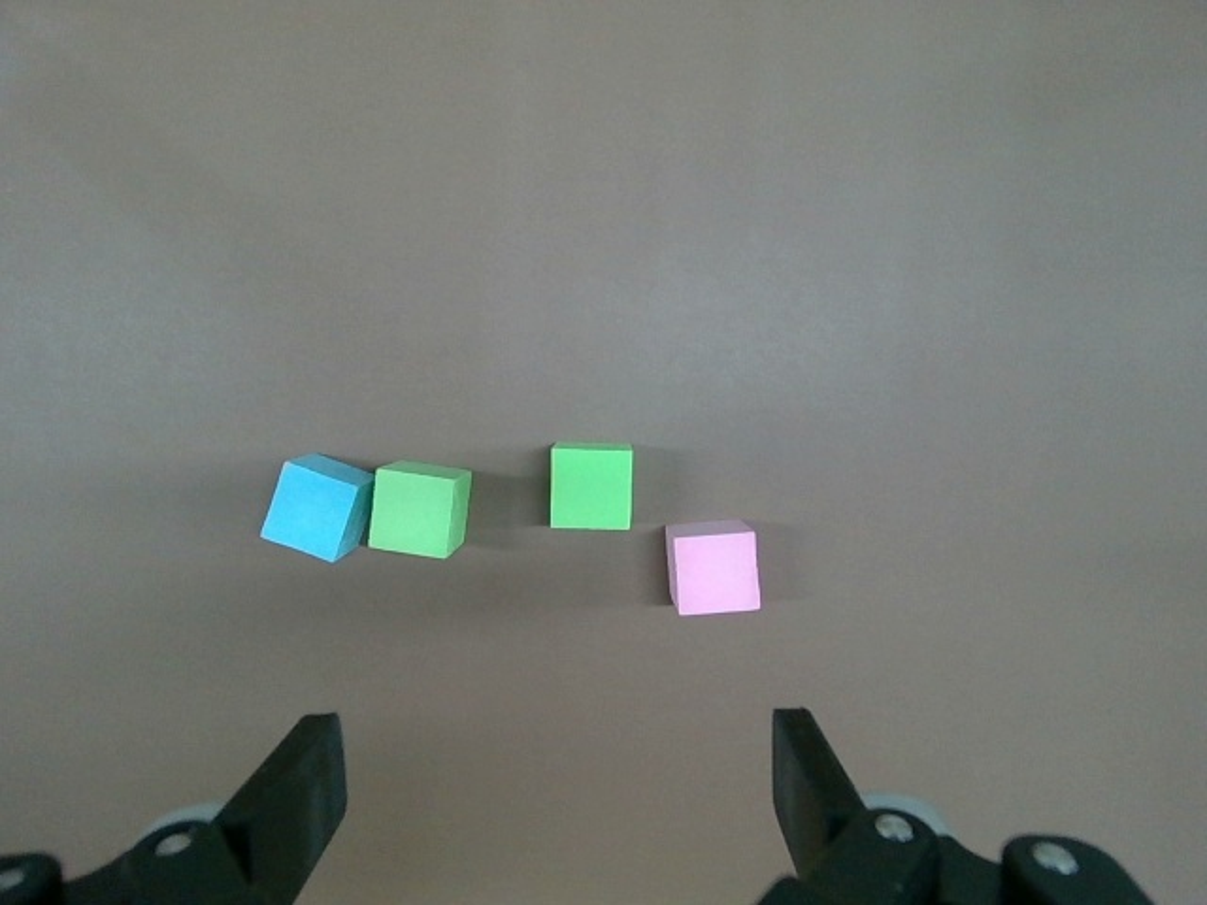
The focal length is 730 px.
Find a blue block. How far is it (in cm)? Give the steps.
Pixel: (325, 494)
Endpoints: (276, 492), (366, 522)
Apparent size = √((366 - 276)² + (522 - 492)²) = 95 px
Actual size ≈ 6.8 cm
Distance = focal length · actual size / apparent size = 730 · 6.8 / 95 = 52.3 cm
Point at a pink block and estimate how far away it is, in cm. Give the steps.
Pixel: (710, 555)
Endpoints: (670, 571), (757, 564)
Apparent size = √((757 - 670)² + (571 - 564)²) = 87 px
Actual size ≈ 6.5 cm
Distance = focal length · actual size / apparent size = 730 · 6.5 / 87 = 54.5 cm
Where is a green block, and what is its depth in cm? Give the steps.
Pixel: (421, 500)
Endpoints: (373, 503), (467, 515)
Apparent size = √((467 - 373)² + (515 - 503)²) = 95 px
Actual size ≈ 7.1 cm
Distance = focal length · actual size / apparent size = 730 · 7.1 / 95 = 54.6 cm
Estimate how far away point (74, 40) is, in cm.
56.8
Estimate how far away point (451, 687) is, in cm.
61.6
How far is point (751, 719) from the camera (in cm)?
61.9
